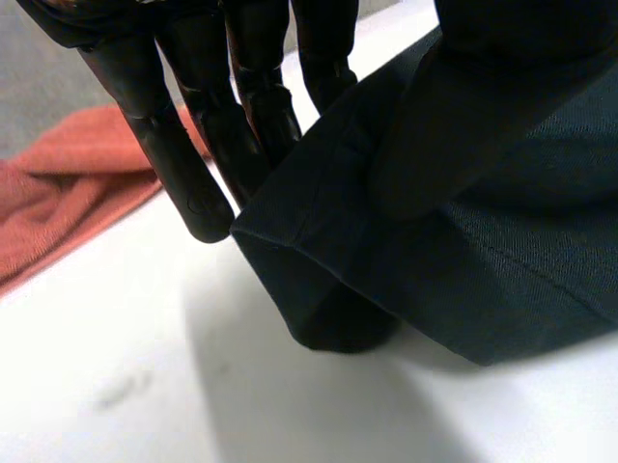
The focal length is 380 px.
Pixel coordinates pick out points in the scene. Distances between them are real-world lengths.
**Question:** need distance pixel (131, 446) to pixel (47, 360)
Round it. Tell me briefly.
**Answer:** Estimated: 9 centimeters.

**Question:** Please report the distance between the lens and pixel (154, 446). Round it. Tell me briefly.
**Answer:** Close to 16 centimeters.

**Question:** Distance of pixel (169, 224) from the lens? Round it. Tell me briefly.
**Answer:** Estimated at 29 centimeters.

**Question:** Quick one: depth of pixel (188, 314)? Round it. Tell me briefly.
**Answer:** Pixel (188, 314) sits about 21 centimeters away.

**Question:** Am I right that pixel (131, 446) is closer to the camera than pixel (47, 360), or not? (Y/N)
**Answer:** Y

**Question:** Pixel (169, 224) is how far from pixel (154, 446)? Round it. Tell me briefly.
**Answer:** It's about 17 centimeters.

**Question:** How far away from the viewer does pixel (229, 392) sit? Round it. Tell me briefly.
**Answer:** 17 centimeters or so.

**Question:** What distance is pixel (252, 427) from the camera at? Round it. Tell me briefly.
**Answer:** Depth: 15 centimeters.

